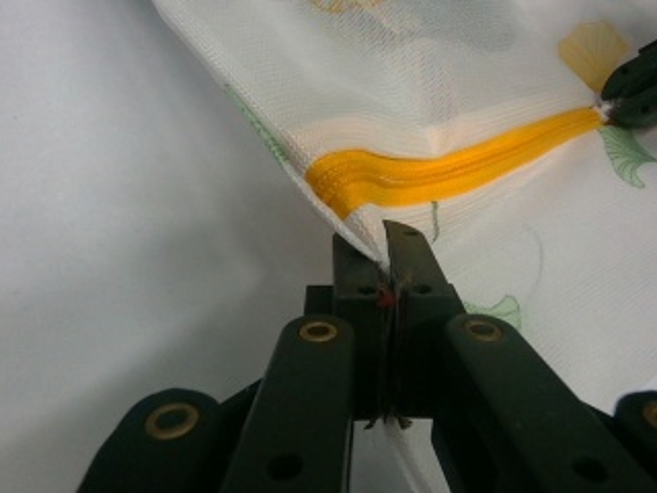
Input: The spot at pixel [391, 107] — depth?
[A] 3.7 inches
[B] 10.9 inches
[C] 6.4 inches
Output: [C] 6.4 inches
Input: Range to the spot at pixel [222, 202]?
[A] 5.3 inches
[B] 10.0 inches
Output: [A] 5.3 inches
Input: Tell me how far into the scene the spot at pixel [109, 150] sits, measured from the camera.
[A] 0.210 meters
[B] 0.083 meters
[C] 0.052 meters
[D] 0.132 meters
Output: [D] 0.132 meters
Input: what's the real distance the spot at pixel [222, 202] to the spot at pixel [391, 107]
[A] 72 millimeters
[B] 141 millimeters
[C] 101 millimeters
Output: [A] 72 millimeters
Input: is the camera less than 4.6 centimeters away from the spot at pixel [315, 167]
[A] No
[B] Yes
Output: [A] No
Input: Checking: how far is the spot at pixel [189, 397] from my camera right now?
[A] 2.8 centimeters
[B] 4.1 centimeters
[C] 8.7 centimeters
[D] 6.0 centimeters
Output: [D] 6.0 centimeters
